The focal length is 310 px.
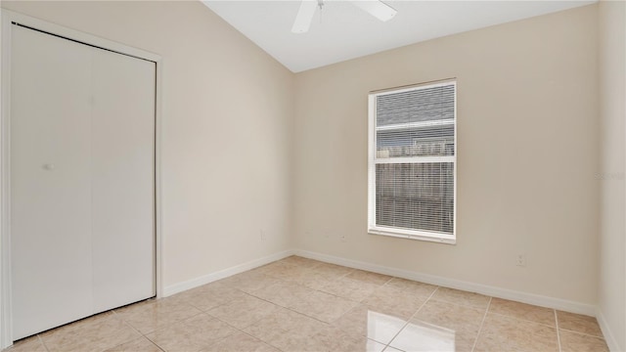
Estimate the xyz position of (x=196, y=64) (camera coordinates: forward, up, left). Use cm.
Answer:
(327, 117, 122)

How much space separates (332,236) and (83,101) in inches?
117

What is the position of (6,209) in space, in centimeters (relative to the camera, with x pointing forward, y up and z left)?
(212, -23, 207)

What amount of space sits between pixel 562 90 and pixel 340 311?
2673mm

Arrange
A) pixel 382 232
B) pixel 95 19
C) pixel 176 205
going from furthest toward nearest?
pixel 382 232
pixel 176 205
pixel 95 19

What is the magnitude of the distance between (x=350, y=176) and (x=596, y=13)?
266 cm

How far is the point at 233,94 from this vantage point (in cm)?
366

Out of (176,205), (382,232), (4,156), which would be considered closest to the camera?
(4,156)

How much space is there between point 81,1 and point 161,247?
2150 mm

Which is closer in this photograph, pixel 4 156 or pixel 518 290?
pixel 4 156

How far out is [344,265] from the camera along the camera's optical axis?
3994mm

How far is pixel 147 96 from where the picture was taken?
9.53ft

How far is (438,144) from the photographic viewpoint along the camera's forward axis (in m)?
3.37

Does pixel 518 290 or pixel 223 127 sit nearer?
pixel 518 290

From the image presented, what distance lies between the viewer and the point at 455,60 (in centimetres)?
317

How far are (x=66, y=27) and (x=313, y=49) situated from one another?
2387 millimetres

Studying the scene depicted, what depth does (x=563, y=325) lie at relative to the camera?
243cm

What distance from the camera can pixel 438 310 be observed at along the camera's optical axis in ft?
8.87

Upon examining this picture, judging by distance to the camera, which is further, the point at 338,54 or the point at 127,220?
the point at 338,54

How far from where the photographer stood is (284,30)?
11.6 ft

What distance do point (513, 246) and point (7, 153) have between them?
4.06m

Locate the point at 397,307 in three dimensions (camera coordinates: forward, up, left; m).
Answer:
(2.77, -1.16, -0.74)

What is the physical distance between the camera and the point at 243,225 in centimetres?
381
